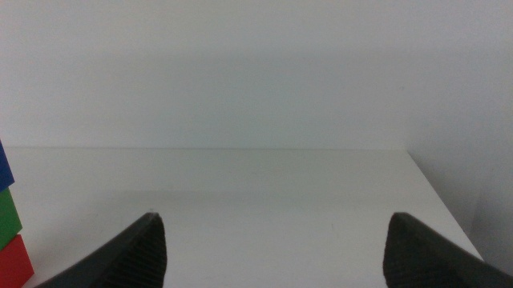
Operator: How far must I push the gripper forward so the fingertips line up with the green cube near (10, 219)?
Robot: 20.8 centimetres
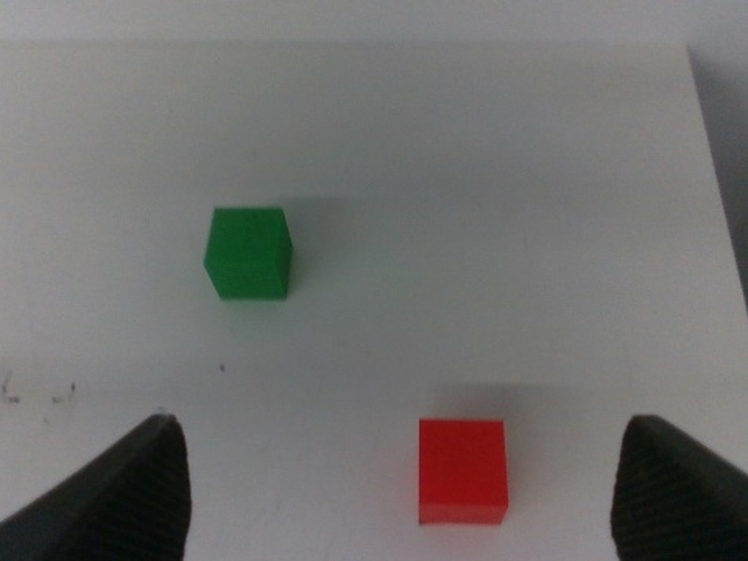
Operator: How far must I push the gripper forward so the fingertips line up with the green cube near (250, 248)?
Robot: 34.4 centimetres
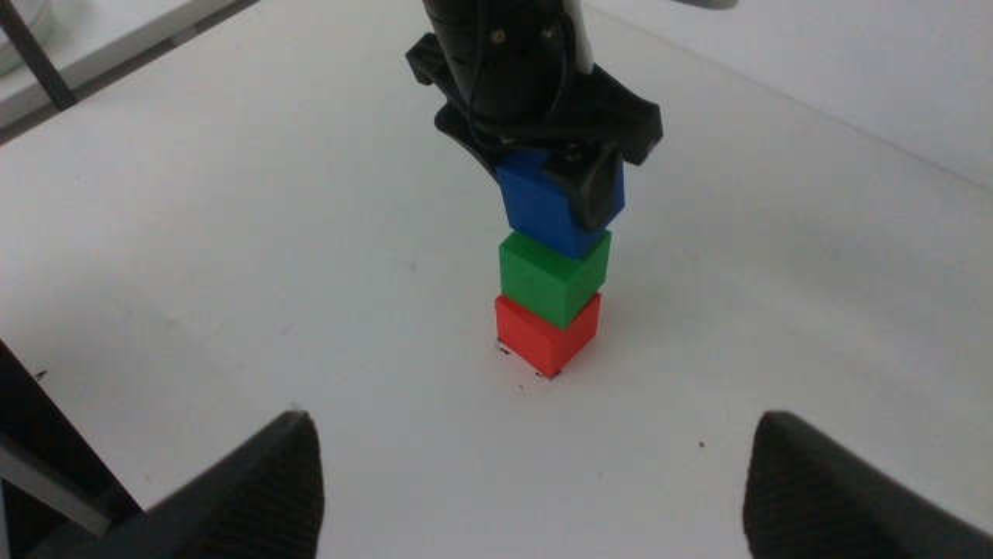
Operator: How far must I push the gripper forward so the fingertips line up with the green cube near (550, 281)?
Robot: 27.7 centimetres
